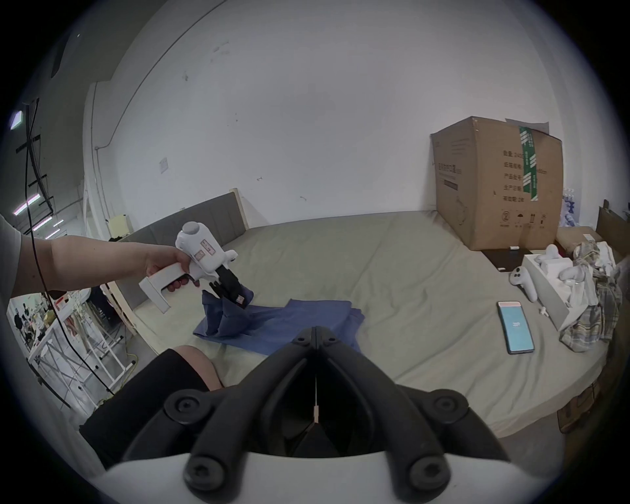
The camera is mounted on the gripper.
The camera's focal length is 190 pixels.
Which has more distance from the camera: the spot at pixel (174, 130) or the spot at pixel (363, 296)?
When the spot at pixel (363, 296) and the spot at pixel (174, 130) are compared by camera distance, the farther is the spot at pixel (174, 130).
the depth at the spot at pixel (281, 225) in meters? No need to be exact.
The distance between the lens and the spot at pixel (281, 225) is 1.4 metres.
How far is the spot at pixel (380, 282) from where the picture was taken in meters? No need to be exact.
By my estimate, the spot at pixel (380, 282) is 0.5 metres from the camera.
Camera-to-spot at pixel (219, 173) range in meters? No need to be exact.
Along the camera's viewing axis, the spot at pixel (219, 173) is 1.5 metres out.
